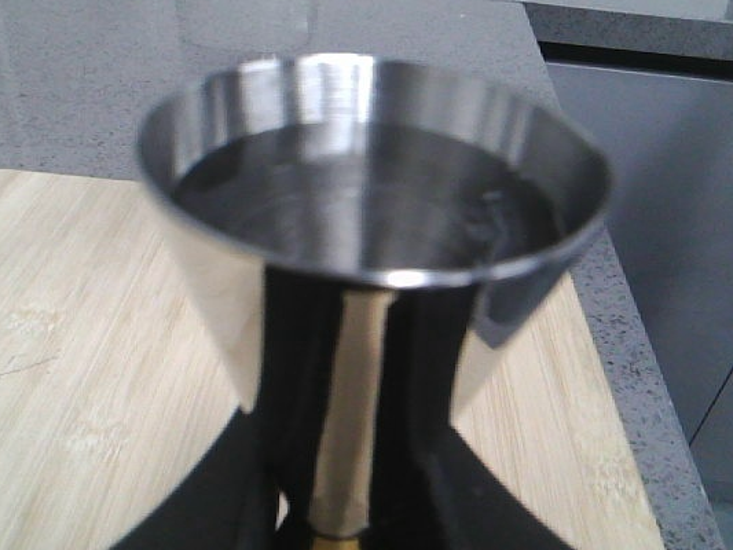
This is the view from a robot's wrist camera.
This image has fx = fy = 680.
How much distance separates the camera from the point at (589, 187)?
Roughly 8.8 centimetres.
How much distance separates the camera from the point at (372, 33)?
Roughly 59.0 centimetres.
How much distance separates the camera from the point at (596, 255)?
Roughly 35.0 centimetres.
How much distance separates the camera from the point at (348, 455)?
Roughly 7.8 centimetres.
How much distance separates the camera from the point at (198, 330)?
Roughly 25.5 centimetres.
